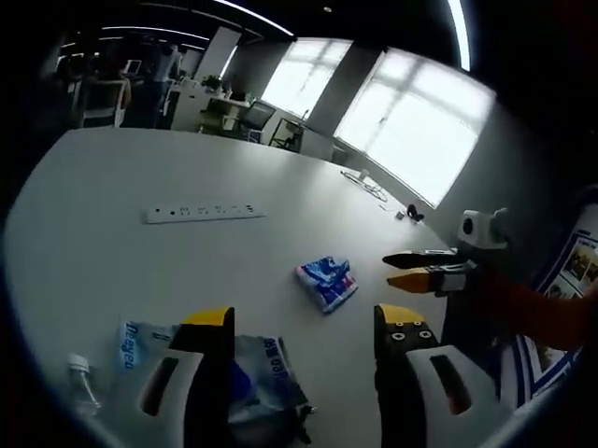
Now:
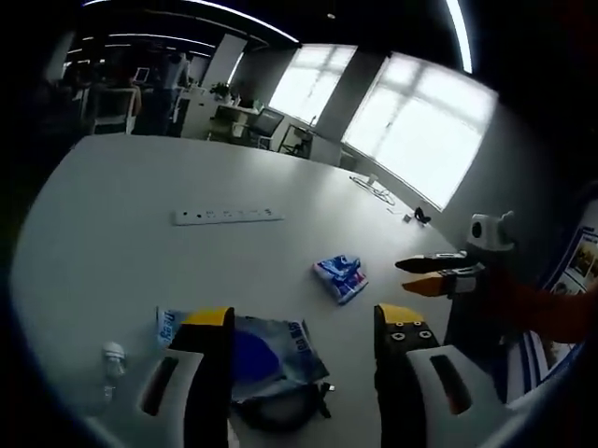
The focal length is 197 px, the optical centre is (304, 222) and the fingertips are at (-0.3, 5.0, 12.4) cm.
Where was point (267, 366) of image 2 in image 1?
[238, 387]
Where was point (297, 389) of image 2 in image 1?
[271, 416]
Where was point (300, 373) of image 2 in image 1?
[275, 398]
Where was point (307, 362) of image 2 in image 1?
[283, 386]
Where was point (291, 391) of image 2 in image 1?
[265, 418]
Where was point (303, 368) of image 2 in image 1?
[278, 393]
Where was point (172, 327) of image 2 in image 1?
[135, 339]
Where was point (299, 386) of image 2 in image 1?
[273, 413]
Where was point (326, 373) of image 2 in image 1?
[304, 400]
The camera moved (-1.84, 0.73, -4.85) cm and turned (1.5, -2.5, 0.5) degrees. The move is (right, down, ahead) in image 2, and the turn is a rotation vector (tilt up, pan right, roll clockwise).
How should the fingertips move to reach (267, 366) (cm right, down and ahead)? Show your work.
Same point in image 1: (238, 387)
Lens distortion: too large to triangulate
Depth by eye: about 19.7 cm
Right of the camera: about -4.7 cm
Down from the camera: about 18.2 cm
From the fingertips = (right, down, depth) - fingertips = (-4.7, 18.2, 19.7) - (-0.3, 5.0, 12.4) = (-4.4, 13.2, 7.3) cm
Between the fingers? no
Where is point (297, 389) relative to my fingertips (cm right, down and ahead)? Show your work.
Same point in image 1: (271, 416)
Lens distortion: too large to triangulate
Depth by eye: about 17.3 cm
Right of the camera: about -0.9 cm
Down from the camera: about 20.1 cm
From the fingertips = (right, down, depth) - fingertips = (-0.9, 20.1, 17.3) - (-0.3, 5.0, 12.4) = (-0.6, 15.1, 4.9) cm
Between the fingers? no
